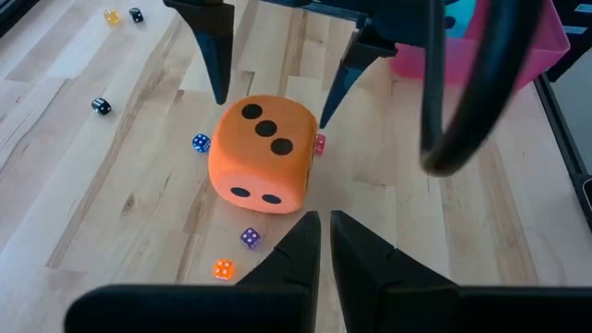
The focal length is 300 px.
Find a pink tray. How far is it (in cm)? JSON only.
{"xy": [549, 47], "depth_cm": 34.3}
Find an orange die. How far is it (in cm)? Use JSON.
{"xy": [262, 149], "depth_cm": 23.1}
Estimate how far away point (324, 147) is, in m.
0.33
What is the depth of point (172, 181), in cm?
30.4
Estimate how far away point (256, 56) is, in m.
0.40
